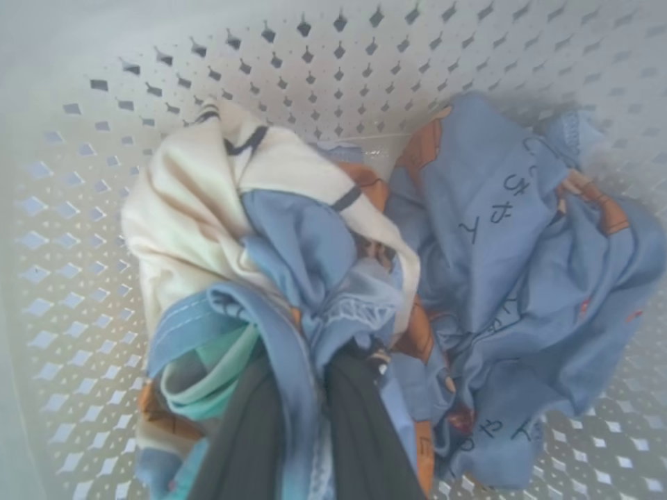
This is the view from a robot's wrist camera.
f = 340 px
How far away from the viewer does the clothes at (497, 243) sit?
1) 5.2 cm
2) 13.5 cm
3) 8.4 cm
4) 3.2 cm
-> 2) 13.5 cm
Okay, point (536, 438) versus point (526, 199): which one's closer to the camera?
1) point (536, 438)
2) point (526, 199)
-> 2) point (526, 199)
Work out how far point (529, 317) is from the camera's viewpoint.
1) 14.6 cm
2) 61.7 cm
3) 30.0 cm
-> 1) 14.6 cm
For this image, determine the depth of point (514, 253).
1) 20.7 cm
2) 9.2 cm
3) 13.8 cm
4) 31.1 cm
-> 3) 13.8 cm
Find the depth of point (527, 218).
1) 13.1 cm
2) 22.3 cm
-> 1) 13.1 cm
